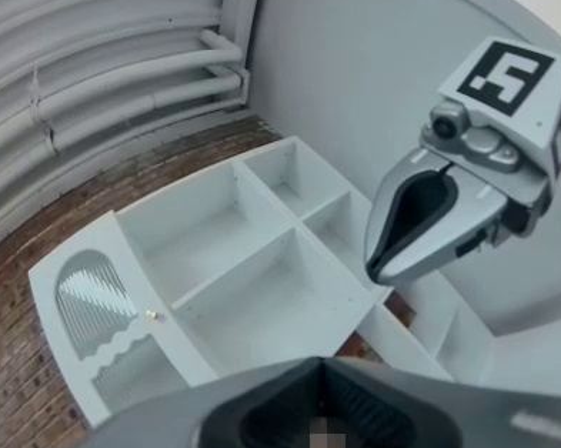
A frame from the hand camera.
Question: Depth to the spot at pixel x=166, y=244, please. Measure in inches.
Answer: 30.8 in

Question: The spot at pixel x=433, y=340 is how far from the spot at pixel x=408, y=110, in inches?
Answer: 35.6 in

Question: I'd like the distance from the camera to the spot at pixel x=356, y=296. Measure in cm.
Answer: 58.0 cm

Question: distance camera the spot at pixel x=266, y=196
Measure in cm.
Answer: 68.2 cm

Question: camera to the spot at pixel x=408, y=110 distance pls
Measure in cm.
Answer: 77.0 cm

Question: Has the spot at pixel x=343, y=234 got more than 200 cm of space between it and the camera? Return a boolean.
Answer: false

